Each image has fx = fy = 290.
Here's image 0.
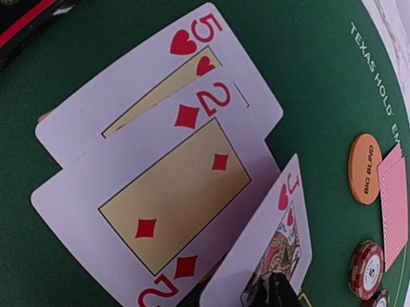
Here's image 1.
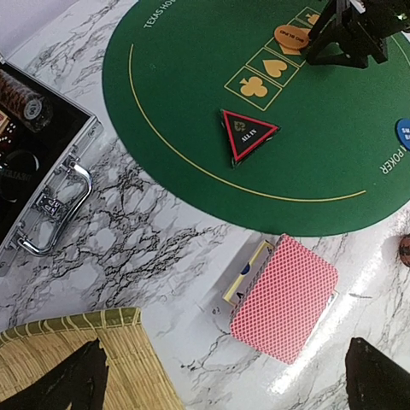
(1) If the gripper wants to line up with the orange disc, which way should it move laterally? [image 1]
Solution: right
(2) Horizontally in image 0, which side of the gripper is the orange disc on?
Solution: right
